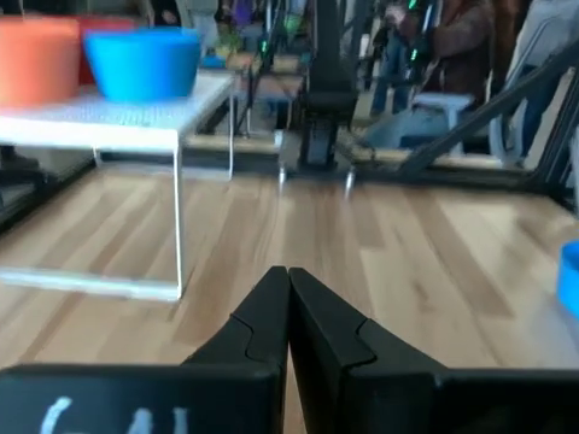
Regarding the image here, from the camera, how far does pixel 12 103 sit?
0.340 m

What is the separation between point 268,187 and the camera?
0.617 metres

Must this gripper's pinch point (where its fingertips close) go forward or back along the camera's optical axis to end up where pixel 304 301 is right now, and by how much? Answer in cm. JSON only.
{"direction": "back", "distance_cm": 2.6}

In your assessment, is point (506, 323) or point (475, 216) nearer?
point (506, 323)

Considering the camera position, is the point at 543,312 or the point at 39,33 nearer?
the point at 39,33

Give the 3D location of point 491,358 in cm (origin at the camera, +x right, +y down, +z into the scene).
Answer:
(16.5, 11.7, 33.2)

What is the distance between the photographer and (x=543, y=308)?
398mm

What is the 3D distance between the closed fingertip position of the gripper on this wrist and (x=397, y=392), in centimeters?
6.4

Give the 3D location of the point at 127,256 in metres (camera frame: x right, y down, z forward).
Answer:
(-0.181, 0.044, 0.421)

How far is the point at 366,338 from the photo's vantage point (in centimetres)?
6.8

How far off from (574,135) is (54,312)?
716 mm

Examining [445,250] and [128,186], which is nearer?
[445,250]

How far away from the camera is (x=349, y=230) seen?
50.9 centimetres

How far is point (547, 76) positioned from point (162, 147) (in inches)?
21.64

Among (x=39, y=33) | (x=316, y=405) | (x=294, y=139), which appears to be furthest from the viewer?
(x=294, y=139)

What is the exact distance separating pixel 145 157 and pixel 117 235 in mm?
244

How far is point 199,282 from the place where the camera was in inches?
15.33

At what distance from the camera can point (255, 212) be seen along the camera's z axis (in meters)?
0.537

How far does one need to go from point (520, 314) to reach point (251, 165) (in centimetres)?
43.4

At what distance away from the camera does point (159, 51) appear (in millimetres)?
358

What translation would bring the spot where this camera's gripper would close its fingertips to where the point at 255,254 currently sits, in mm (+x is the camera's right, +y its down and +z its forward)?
(-41, 23, 334)

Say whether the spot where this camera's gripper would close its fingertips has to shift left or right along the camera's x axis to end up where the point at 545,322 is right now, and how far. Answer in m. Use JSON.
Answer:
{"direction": "right", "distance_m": 0.236}

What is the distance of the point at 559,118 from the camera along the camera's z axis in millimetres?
610

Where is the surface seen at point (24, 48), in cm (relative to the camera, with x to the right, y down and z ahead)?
(-23.0, -14.7, 32.0)

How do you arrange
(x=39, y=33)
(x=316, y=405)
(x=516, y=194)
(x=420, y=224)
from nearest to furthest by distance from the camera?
(x=316, y=405)
(x=39, y=33)
(x=420, y=224)
(x=516, y=194)

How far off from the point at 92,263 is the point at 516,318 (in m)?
0.426

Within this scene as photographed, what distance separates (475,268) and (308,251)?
18.7cm
